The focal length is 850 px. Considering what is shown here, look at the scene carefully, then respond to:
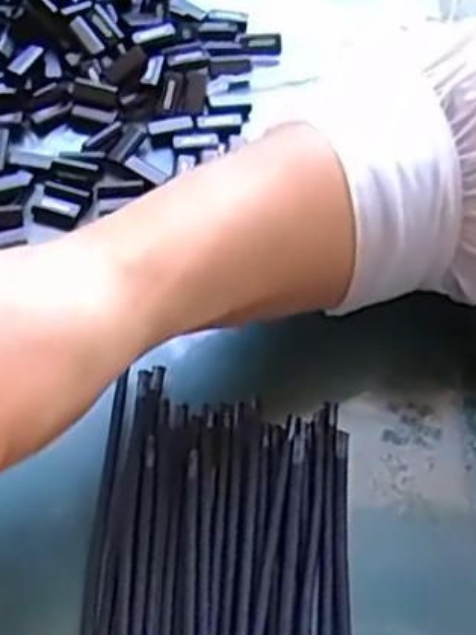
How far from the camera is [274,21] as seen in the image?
0.404 m

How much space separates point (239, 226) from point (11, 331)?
0.071 meters

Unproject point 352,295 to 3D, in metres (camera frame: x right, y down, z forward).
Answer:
(0.038, -0.007, 0.290)

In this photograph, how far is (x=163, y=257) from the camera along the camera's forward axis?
8.55 inches

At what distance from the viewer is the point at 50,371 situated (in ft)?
0.638

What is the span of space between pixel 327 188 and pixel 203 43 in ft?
0.544

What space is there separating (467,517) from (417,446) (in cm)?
2.8

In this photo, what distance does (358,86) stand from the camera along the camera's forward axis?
396mm

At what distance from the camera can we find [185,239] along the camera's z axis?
22.2 centimetres

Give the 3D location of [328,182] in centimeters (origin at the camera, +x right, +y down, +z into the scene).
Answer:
(2.5, -3.9, 24.9)

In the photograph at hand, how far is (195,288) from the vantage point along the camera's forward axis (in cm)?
22.6

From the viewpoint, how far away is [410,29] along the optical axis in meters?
0.413

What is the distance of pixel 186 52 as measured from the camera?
37.5cm

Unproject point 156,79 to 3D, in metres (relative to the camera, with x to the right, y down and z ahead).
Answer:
(-0.036, -0.103, 0.367)

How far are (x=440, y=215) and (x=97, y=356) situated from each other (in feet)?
0.407

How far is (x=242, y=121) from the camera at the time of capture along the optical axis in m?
0.371

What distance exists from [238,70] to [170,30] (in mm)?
35
